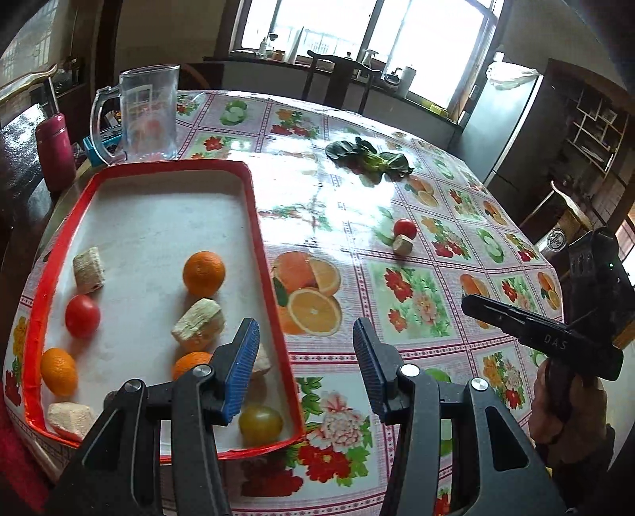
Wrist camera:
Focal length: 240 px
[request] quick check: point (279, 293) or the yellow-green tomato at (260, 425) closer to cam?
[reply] The yellow-green tomato at (260, 425)
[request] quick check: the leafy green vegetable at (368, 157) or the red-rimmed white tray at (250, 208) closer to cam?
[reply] The red-rimmed white tray
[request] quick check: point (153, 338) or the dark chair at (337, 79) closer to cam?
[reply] Point (153, 338)
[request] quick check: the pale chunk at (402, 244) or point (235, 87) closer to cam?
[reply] The pale chunk at (402, 244)
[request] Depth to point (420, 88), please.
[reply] 134.0 cm
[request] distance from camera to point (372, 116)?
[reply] 140.0 cm
